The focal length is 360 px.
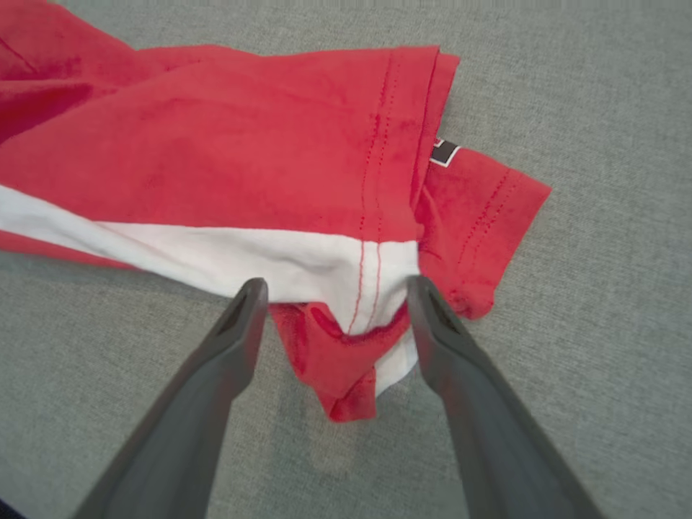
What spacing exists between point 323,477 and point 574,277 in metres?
0.128

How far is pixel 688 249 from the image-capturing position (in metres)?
0.148

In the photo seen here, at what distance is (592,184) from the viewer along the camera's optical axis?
158 millimetres

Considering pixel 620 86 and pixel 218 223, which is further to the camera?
pixel 620 86

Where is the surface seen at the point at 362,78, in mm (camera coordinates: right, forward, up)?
(7, 145, 74)

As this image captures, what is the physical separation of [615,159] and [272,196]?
15.0cm

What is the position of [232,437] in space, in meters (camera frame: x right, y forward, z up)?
(-0.047, 0.145, -0.075)

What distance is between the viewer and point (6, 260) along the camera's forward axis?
0.172 meters

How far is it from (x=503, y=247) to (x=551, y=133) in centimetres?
6.4

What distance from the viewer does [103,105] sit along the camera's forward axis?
137mm

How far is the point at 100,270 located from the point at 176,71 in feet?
0.326

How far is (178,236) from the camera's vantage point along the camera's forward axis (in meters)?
0.130

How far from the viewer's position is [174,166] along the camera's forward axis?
131 mm

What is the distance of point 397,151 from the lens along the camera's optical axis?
139 millimetres

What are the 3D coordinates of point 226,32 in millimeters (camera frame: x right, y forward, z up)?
(-68, 197, 130)

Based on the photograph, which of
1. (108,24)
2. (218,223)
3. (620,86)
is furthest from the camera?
(108,24)

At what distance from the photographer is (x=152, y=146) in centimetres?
13.3

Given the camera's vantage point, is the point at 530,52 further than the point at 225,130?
Yes

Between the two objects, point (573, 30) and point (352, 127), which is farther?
point (573, 30)

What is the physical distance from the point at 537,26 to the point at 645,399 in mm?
181

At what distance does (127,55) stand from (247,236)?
122 mm

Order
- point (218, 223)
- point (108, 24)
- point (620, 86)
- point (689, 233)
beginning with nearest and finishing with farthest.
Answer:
1. point (218, 223)
2. point (689, 233)
3. point (620, 86)
4. point (108, 24)

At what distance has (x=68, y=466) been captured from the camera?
0.153 metres
